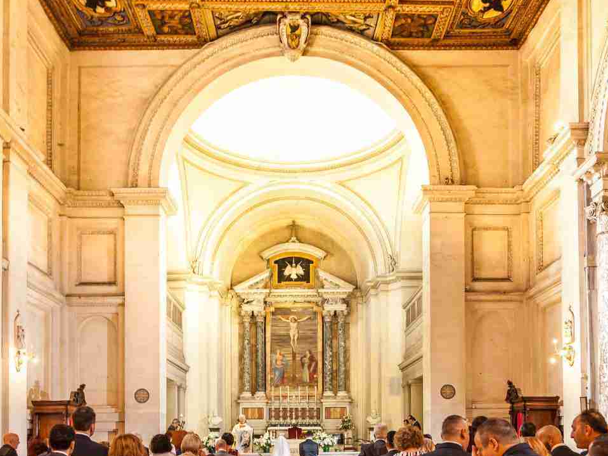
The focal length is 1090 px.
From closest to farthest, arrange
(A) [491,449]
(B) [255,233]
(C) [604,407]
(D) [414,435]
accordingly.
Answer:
(A) [491,449]
(D) [414,435]
(C) [604,407]
(B) [255,233]

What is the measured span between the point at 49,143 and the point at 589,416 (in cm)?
1542

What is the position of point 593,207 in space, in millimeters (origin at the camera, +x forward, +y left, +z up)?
(16193, -4281, 311)

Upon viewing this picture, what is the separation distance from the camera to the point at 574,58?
679 inches

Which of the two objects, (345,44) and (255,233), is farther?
(255,233)

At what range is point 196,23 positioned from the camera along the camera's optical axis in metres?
21.2

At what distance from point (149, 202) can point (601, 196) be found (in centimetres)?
937

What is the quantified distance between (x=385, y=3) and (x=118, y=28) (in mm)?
5327

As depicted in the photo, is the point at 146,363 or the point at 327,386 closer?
the point at 146,363

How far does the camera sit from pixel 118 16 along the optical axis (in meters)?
20.9

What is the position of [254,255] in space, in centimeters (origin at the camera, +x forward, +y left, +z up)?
(4044, 184, -101)

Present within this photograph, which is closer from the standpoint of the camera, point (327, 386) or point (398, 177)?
point (398, 177)

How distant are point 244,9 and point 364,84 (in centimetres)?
307

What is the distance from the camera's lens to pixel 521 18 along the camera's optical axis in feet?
68.6

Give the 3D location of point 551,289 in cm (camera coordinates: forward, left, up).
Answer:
(1967, -444, -110)

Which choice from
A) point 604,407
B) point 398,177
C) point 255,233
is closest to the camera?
point 604,407

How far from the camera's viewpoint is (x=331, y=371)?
3871 cm

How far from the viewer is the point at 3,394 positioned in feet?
53.7

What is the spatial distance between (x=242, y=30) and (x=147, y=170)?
3.40 meters

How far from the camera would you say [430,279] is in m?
21.7

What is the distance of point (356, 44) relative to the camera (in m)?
22.0

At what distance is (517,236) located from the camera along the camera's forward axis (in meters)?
21.9

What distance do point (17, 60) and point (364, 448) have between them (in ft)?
27.2
